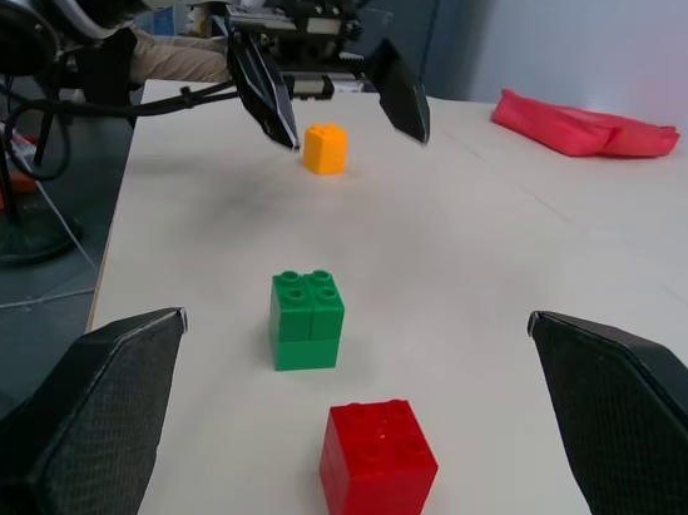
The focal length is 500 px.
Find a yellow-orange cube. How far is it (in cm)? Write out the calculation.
Pixel: (323, 148)
Opposite edges: (324, 174), (327, 123)
Span in pixels = sqrt((327 - 324)^2 + (174 - 123)^2) = 51 px
Real span: about 4.5 cm
Depth = focal length * real span / span in pixels = 500 * 4.5 / 51 = 44.1 cm
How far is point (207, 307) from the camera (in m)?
0.273
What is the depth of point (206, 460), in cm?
19.1
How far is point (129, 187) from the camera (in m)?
0.382
